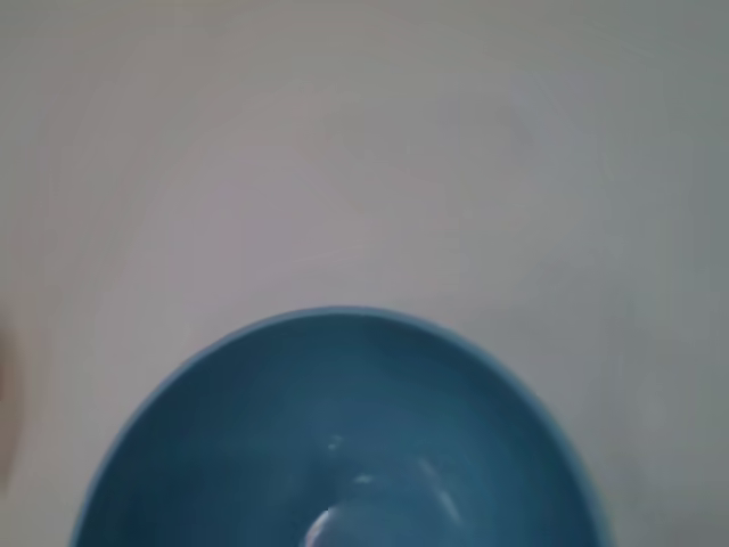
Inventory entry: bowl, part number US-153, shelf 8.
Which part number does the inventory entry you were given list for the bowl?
The part number listed for the bowl is US-153.

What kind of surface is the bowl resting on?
The bowl is resting on a plain, pale greyish surface.

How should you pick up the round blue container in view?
Grip it gently by its rim and keep it level as you lift.

hey which is further back, point [124, 316] or the bowl seen at [343, 433]
Looking at point [124, 316] and the bowl seen at [343, 433], the one further back is point [124, 316].

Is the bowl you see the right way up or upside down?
It is the right way up, with its open side facing you.

